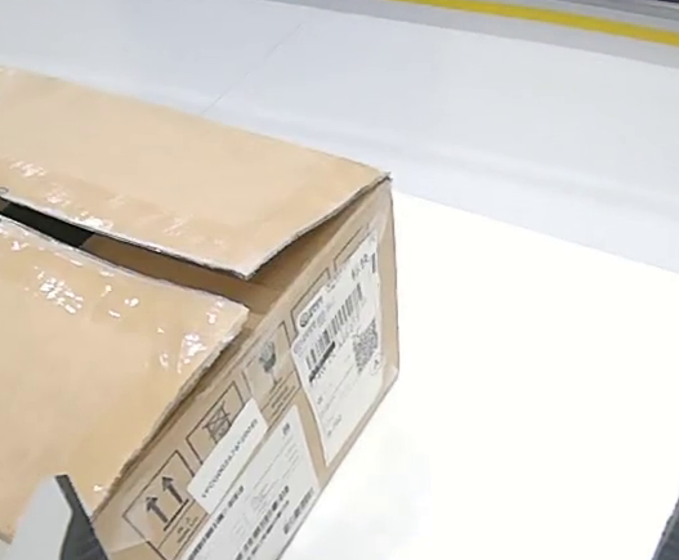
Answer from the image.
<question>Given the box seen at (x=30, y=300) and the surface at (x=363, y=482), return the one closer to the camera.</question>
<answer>box seen at (x=30, y=300)</answer>
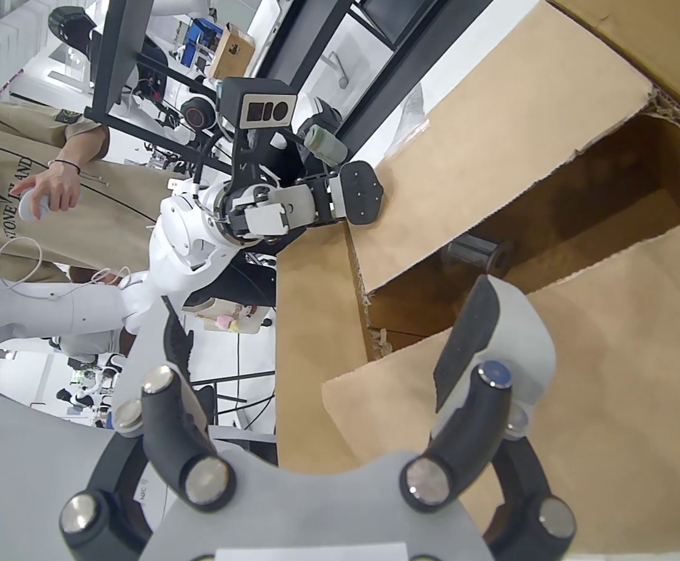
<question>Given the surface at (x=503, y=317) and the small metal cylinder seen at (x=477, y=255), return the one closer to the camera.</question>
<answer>surface at (x=503, y=317)</answer>
